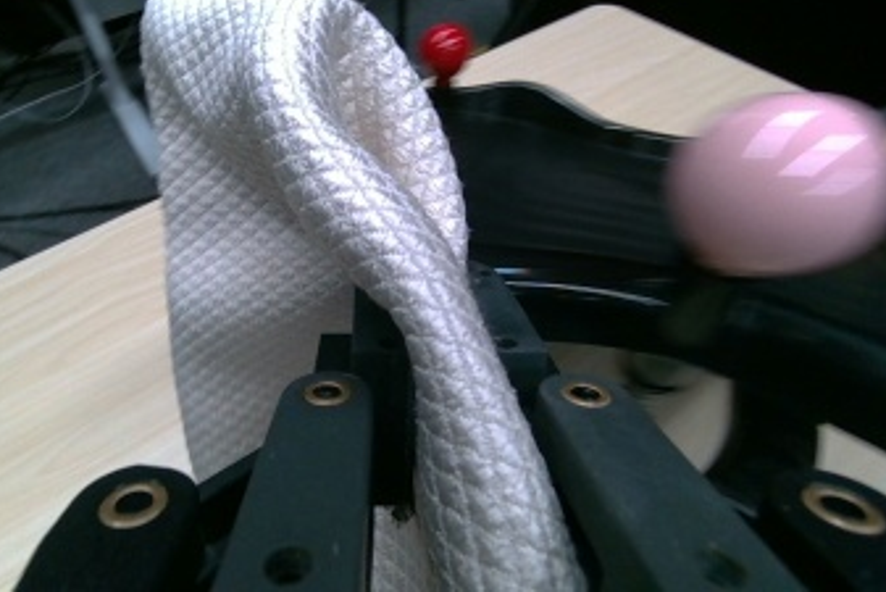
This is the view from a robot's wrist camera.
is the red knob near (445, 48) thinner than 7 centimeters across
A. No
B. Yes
B
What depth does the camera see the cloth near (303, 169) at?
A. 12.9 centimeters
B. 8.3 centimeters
B
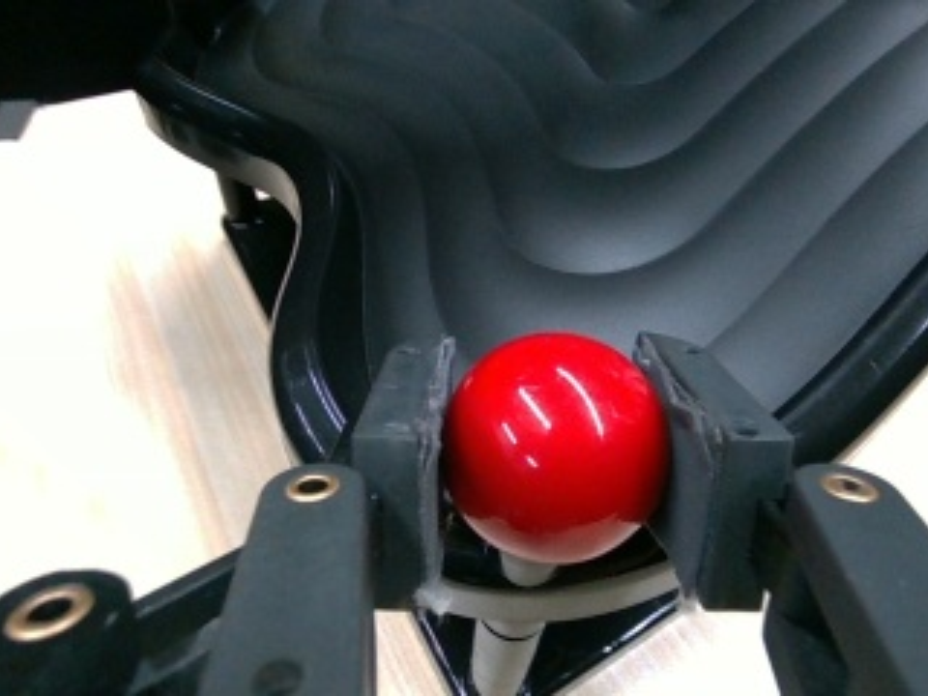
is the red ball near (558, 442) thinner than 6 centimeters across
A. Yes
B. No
A
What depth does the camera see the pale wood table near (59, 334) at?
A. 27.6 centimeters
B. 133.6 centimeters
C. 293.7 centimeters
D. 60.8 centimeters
A
